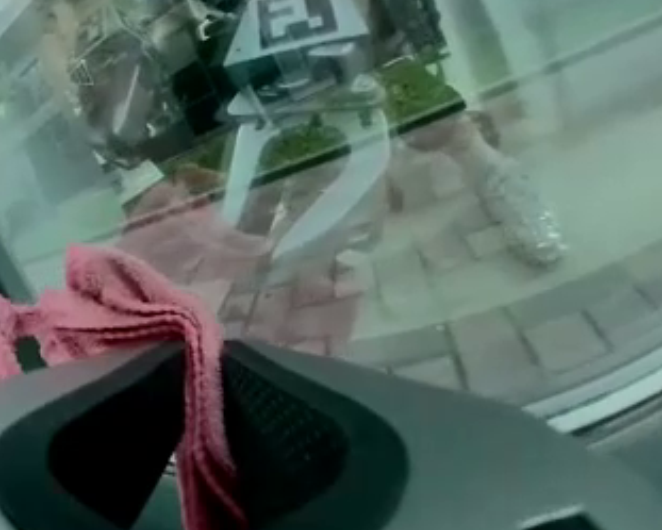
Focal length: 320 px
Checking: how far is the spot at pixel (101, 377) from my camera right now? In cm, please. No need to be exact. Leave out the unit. 7
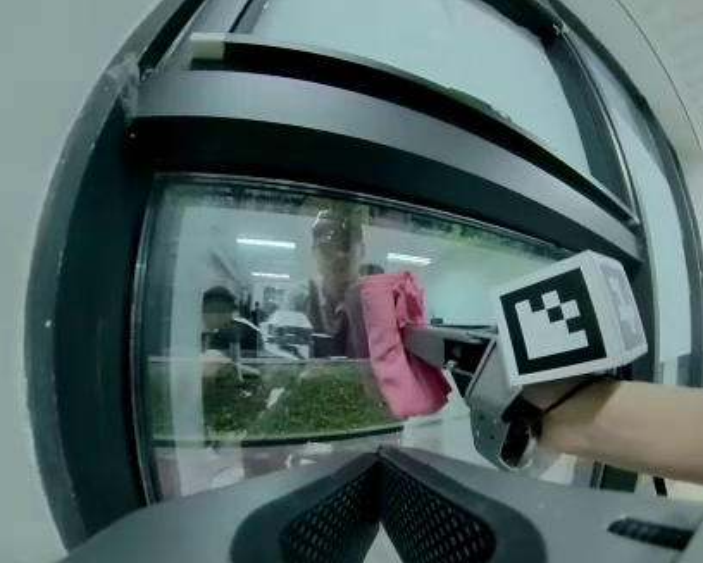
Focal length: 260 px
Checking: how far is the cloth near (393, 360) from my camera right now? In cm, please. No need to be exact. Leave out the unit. 24
